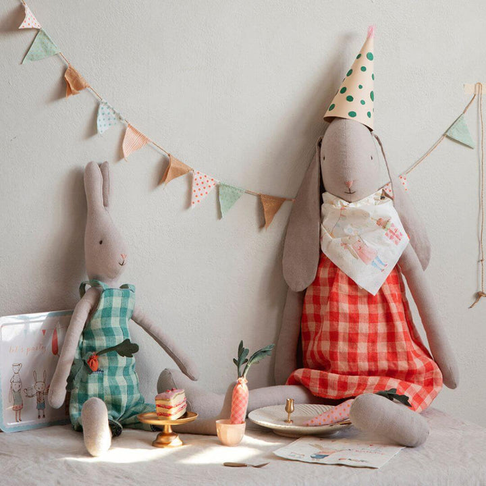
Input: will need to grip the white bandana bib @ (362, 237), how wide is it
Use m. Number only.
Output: 0.14
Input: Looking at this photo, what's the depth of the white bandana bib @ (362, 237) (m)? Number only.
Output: 1.33
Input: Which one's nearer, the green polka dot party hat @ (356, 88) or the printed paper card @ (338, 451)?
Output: printed paper card
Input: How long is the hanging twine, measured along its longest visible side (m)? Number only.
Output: 0.35
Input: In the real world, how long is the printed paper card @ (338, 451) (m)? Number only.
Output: 0.15
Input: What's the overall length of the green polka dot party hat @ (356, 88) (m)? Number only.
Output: 0.14
